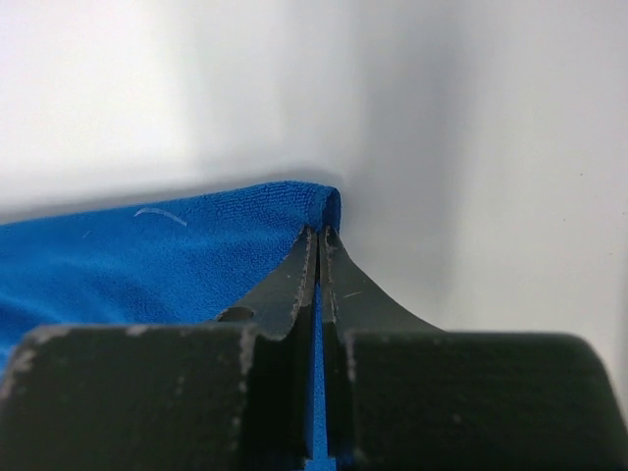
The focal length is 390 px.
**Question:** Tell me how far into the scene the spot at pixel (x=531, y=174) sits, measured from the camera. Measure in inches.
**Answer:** 5.5 inches.

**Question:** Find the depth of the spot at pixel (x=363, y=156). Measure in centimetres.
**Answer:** 16.2 centimetres.

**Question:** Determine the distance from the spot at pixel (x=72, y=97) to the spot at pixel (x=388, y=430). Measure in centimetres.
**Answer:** 24.8 centimetres.

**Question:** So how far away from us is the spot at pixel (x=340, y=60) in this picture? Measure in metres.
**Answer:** 0.158 metres.

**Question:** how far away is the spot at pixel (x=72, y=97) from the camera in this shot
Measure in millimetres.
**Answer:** 217 millimetres.

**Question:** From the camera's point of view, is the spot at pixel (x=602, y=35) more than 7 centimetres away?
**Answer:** Yes.

